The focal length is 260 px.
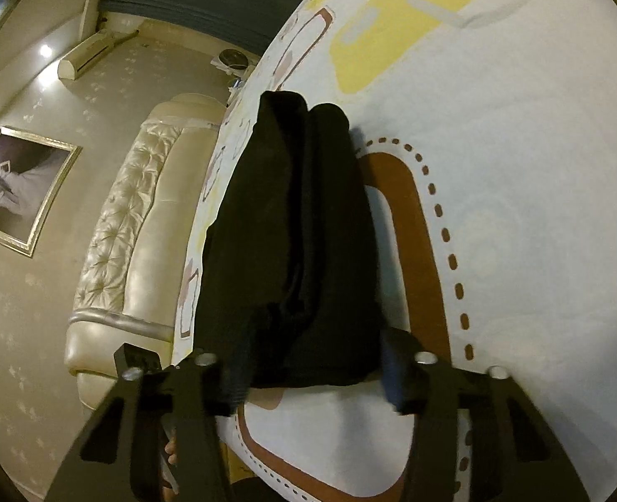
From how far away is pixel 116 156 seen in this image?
1.31 metres

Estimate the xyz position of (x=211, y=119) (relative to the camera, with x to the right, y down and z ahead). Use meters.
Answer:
(-0.640, -0.847, 1.424)

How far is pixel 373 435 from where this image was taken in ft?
0.32

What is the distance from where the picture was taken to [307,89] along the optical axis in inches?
11.20

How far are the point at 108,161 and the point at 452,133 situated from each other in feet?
6.36

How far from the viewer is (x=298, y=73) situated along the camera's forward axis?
347 mm

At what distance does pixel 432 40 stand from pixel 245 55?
2822mm

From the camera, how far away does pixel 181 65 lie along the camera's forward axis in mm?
1870

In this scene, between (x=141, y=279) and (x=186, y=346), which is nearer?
(x=186, y=346)

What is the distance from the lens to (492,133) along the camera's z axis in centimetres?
8.0

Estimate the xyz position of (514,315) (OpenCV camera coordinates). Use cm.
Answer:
(6.8, 2.2, 6.2)

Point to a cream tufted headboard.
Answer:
[130,235]

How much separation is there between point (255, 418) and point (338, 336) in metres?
0.17

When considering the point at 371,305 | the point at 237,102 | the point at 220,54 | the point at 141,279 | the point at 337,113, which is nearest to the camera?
the point at 371,305

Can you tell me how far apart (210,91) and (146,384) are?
251.3cm

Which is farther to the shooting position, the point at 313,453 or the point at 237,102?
the point at 237,102

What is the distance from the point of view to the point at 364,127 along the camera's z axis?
16.2cm

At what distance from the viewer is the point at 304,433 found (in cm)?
13.8
